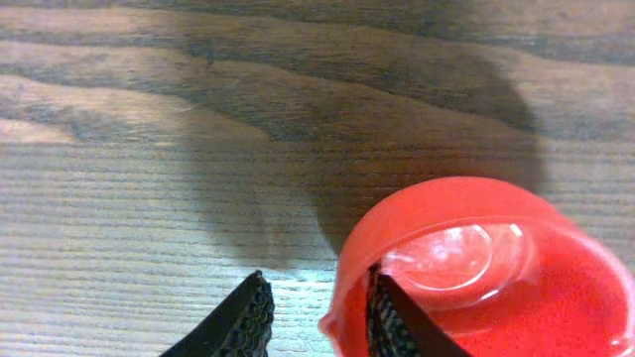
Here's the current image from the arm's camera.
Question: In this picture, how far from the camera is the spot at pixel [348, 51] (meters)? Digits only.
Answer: 0.08

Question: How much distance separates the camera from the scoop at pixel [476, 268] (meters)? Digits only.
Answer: 0.09

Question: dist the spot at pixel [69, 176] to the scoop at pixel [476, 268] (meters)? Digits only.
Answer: 0.13

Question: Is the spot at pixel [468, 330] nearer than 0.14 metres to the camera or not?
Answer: yes

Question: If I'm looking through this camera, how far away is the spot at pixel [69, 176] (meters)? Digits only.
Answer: 0.10

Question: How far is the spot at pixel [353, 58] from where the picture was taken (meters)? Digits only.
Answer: 0.08

